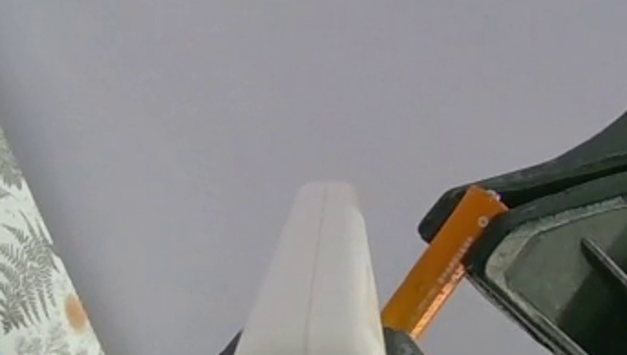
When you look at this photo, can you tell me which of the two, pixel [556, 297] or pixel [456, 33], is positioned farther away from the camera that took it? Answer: Pixel [456, 33]
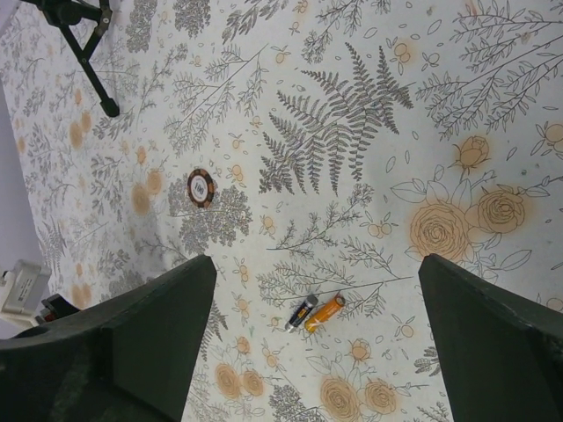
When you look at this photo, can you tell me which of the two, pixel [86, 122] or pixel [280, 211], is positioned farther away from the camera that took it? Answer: Pixel [86, 122]
